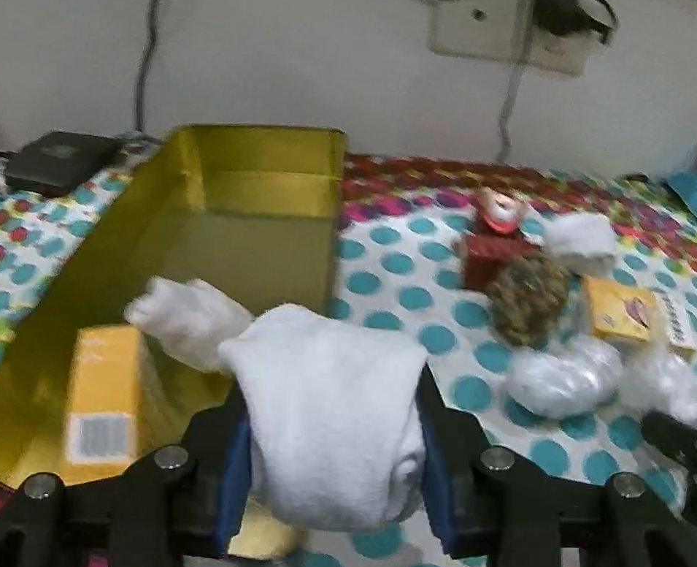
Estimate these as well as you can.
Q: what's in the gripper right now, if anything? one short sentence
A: It's holding a folded or rolled white cloth between its two fingers.
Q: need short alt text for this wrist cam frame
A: Gripper holding white cloth near gold box
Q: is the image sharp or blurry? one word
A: Blurry
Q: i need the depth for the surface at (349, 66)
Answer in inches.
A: 16 inches
